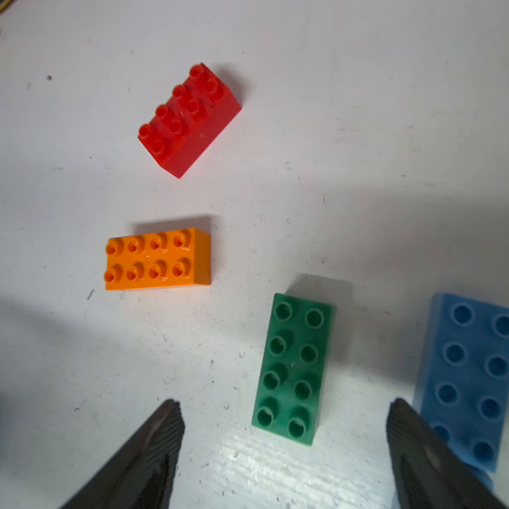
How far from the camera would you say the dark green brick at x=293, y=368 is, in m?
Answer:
Around 0.145 m.
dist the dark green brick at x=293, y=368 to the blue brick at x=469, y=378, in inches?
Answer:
About 3.1 in apart.
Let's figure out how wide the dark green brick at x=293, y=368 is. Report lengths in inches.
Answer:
1.3 in, roughly.
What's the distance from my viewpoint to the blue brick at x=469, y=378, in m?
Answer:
The blue brick at x=469, y=378 sits about 0.124 m away.
